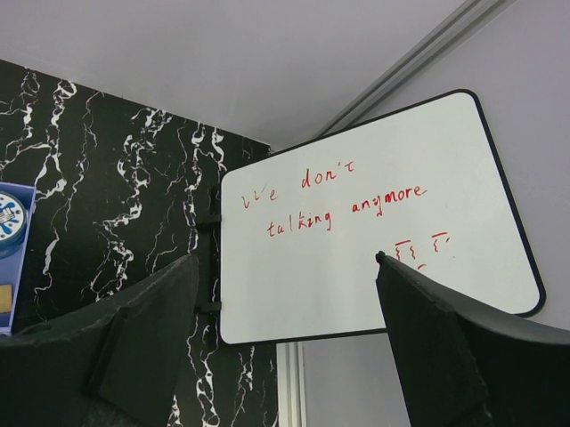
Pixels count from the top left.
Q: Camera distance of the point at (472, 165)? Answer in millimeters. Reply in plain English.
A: I'd say 421 millimeters.
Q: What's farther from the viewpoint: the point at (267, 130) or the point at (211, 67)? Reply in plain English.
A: The point at (267, 130) is further.
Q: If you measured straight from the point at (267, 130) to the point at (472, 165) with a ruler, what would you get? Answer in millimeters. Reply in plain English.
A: 405 millimeters
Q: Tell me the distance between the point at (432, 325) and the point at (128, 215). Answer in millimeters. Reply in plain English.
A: I get 527 millimeters.
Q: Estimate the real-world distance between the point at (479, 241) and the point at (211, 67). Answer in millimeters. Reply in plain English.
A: Looks like 452 millimeters.
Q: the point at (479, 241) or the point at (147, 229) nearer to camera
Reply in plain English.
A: It looks like the point at (479, 241) is nearer.
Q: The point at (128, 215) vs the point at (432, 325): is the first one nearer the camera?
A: No.
